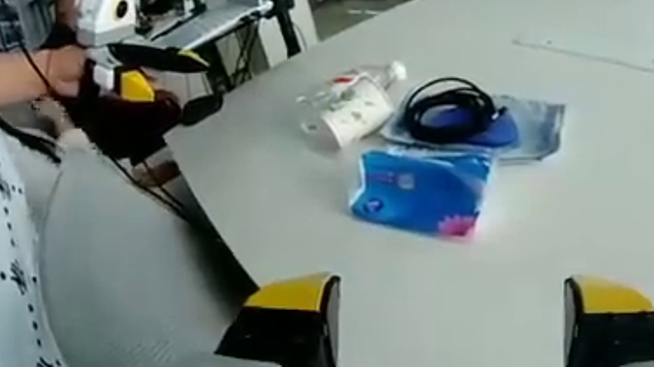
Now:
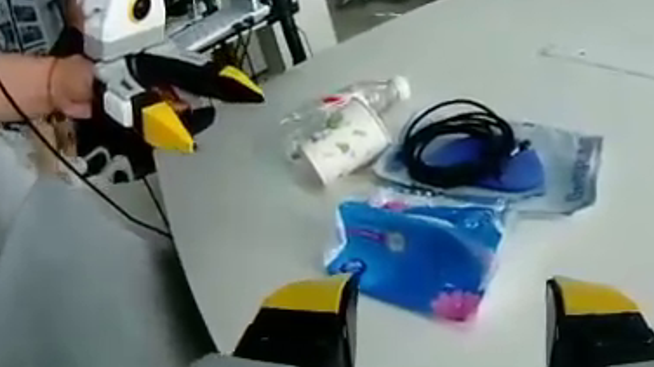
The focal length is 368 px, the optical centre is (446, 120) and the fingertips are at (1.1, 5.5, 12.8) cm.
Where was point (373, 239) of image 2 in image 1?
[387, 182]
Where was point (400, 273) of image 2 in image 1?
[411, 206]
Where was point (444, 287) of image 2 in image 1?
[447, 213]
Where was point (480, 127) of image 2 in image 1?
[466, 99]
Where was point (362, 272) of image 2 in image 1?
[380, 208]
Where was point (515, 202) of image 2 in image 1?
[497, 153]
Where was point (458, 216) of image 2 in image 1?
[456, 159]
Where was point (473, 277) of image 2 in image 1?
[469, 203]
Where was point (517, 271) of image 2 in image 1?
[503, 201]
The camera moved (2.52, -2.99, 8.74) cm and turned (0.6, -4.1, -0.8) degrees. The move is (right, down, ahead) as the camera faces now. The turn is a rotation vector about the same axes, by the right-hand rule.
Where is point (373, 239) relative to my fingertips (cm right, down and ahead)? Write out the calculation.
In image 1: (387, 182)
Lens distortion: too large to triangulate
Estimated depth ≈ 27.8 cm
Right of the camera ≈ -5.9 cm
Down from the camera ≈ 9.4 cm
Offset = (right, down, depth) − fingertips = (-5.9, 9.4, 27.8) − (1.1, 5.5, 12.8) = (-7.0, 3.9, 15.0) cm
Between the fingers? no
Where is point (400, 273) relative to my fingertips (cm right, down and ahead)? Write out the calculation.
In image 1: (411, 206)
Lens distortion: too large to triangulate
Estimated depth ≈ 25.7 cm
Right of the camera ≈ -3.4 cm
Down from the camera ≈ 11.5 cm
Offset = (right, down, depth) − fingertips = (-3.4, 11.5, 25.7) − (1.1, 5.5, 12.8) = (-4.5, 6.0, 12.9) cm
Between the fingers? no
